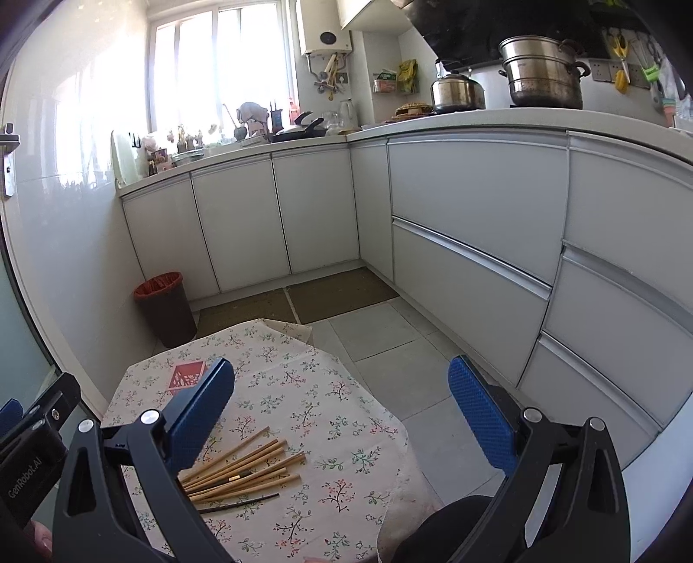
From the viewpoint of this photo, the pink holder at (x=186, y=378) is 43.8 cm away.
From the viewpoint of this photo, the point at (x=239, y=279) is 134.2 cm away.
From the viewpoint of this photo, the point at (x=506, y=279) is 57.6 cm away.
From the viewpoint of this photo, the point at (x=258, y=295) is 143.6 cm away.
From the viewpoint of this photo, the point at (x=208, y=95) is 134.4 cm away.
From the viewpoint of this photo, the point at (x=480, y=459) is 51.6 cm away.
